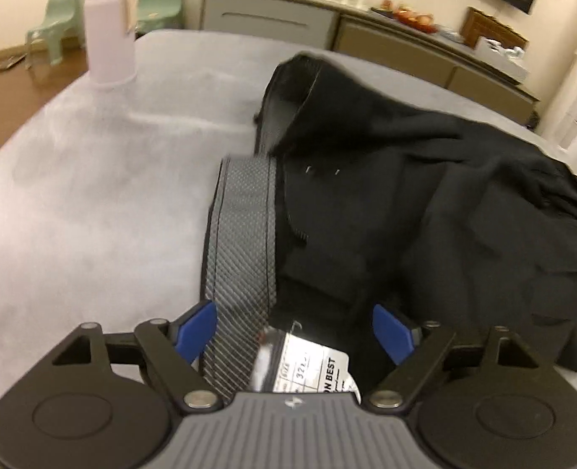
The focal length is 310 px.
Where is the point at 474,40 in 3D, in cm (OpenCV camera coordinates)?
(102.1, -107.7, 124.6)

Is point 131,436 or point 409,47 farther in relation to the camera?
point 409,47

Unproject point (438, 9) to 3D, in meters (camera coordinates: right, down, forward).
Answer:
(0.796, -1.204, 1.198)

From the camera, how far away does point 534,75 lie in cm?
128.5

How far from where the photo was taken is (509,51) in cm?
104.3

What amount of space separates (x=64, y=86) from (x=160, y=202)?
5.157 feet

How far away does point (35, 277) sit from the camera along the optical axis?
16.3 centimetres

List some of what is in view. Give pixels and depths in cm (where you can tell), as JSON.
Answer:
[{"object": "black trousers", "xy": [439, 210]}, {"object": "white label", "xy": [314, 369]}, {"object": "pale lilac bottle", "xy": [110, 29], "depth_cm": 25.5}, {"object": "grey marble worktop", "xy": [96, 201], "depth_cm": 20.9}]

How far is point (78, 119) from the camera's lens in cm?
26.8

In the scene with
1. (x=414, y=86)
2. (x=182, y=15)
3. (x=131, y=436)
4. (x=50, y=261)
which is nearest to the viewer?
(x=131, y=436)

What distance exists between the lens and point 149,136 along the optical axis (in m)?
0.26

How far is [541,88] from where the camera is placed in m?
1.32

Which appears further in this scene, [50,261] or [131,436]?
[50,261]

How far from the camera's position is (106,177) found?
0.22 metres

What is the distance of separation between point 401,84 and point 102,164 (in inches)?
18.70

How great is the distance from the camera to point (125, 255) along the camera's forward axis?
0.19 metres

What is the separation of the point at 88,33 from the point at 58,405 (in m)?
0.38

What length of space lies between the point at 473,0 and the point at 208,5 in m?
1.37
